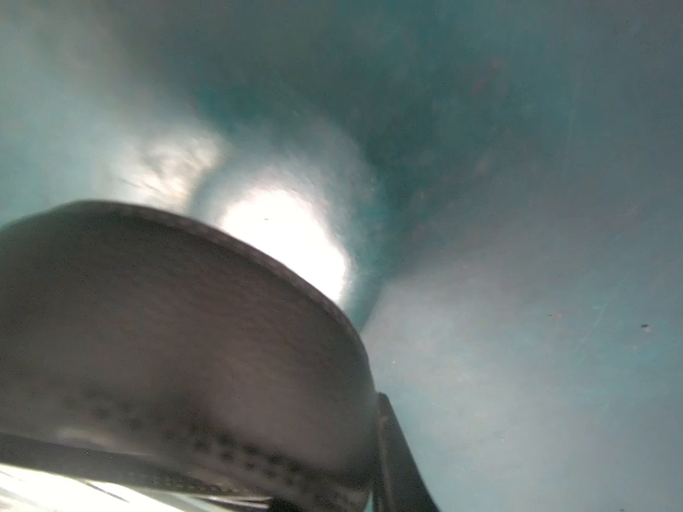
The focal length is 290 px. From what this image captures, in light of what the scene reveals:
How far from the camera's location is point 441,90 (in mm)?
98

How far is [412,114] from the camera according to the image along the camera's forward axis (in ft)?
0.332

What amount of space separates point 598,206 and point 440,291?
6.6 cm

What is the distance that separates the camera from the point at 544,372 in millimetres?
144

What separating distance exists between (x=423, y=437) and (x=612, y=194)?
14.5cm

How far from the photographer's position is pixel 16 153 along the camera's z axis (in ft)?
0.379

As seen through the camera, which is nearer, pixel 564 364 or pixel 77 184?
pixel 77 184

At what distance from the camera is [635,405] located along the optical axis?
0.490 ft

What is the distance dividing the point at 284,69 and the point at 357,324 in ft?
0.339

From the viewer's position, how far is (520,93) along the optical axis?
3.81 inches

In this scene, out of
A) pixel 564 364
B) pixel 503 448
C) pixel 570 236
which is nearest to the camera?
pixel 570 236

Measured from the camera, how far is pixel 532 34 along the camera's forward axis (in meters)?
0.090

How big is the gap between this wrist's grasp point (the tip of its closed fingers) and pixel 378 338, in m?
0.051

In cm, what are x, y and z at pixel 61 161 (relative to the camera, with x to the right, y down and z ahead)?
(-11.4, -3.6, 11.6)

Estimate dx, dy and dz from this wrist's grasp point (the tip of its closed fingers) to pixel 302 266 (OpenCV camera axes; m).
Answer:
(-0.018, -0.045, 0.032)

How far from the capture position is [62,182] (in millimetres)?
119

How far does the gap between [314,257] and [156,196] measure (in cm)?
7.0

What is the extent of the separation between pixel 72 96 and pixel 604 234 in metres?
0.211

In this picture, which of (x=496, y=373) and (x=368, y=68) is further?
(x=496, y=373)

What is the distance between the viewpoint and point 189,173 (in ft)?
0.376

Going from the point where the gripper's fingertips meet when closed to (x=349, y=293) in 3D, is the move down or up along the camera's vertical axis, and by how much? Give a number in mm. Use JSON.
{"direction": "up", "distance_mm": 33}

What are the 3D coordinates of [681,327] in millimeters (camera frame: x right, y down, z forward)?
(153, 30, 129)

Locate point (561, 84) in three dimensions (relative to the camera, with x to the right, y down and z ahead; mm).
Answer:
(73, -53, 95)

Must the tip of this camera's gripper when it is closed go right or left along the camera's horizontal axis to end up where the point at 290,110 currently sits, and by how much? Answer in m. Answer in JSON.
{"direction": "left", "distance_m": 0.019}

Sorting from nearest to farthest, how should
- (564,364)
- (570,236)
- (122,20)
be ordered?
(122,20) < (570,236) < (564,364)

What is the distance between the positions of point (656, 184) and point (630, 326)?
0.062 meters

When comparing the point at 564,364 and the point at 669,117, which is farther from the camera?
the point at 564,364
